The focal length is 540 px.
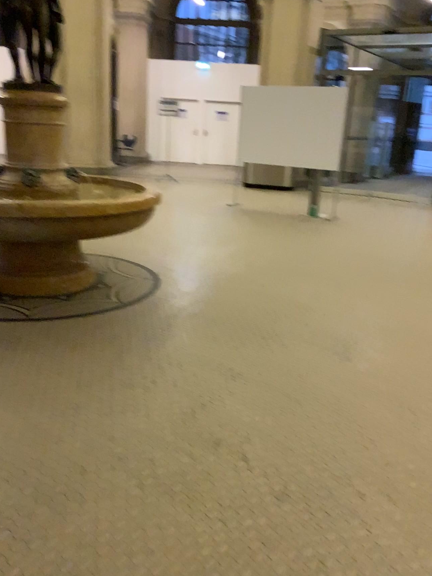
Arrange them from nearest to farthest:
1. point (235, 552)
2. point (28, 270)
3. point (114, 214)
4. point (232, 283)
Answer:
point (235, 552) < point (114, 214) < point (28, 270) < point (232, 283)

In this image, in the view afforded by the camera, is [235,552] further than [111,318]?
No

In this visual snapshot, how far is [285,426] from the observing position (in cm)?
254

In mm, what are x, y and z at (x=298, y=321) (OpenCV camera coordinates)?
(604, 242, 3925)

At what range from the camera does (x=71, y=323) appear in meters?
3.68

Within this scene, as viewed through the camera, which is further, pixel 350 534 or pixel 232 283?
pixel 232 283

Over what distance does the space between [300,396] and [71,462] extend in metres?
1.22

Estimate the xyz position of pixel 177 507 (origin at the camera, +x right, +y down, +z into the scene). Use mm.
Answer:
(-141, 802, 1972)

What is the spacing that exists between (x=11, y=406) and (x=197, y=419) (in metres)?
0.90

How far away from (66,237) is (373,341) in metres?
2.23

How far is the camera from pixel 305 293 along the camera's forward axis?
4.56 meters

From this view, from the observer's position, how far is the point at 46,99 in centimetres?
400

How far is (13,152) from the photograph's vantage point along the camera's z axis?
398 centimetres

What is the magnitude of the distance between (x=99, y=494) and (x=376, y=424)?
135 centimetres

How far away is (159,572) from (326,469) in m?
0.85

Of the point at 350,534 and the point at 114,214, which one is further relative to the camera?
the point at 114,214

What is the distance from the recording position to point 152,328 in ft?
12.0

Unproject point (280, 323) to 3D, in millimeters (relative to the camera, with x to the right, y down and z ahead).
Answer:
(465, 255, 3854)

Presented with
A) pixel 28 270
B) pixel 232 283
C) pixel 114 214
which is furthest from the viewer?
pixel 232 283

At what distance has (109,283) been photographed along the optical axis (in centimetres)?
448

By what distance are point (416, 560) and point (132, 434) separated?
1.24 metres

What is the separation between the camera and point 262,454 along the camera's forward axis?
7.59ft

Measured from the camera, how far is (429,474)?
2235mm
